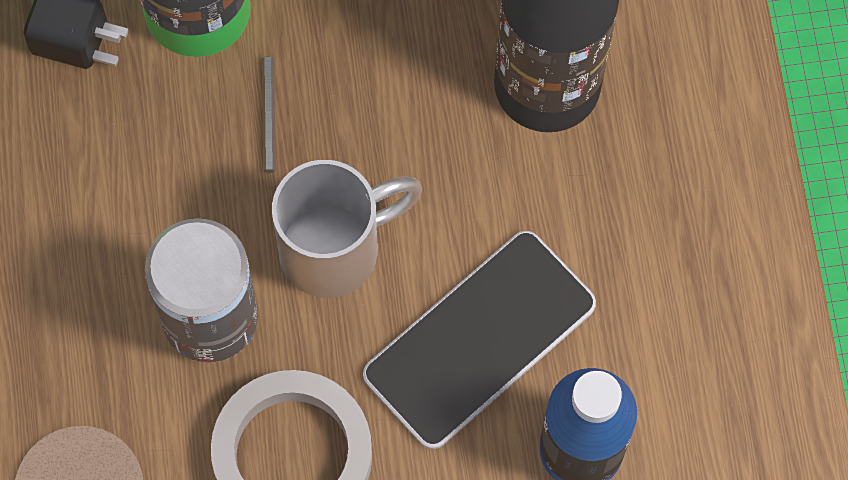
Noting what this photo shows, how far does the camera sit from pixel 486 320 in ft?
5.66

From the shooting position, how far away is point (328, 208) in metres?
1.75

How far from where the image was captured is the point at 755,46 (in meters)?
1.80

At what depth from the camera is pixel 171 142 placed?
1771mm

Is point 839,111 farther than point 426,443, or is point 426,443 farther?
point 839,111

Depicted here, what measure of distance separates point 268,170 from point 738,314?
0.34 m

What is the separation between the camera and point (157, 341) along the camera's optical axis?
5.668ft

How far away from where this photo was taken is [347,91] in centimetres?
178.4

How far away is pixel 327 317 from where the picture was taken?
5.687 feet

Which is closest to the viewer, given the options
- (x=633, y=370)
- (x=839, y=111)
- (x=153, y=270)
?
(x=153, y=270)

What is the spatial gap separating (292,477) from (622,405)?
0.810 ft

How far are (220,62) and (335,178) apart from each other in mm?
153

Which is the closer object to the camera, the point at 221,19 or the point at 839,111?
the point at 221,19

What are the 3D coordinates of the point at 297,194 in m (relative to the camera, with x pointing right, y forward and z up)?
(-0.086, 1.708, 0.031)

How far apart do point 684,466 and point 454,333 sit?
0.589ft

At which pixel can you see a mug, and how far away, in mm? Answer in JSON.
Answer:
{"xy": [333, 223], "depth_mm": 1750}

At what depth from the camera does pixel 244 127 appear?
1775mm

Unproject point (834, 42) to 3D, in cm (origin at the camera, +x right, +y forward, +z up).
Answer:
(45.2, 277.9, 21.7)
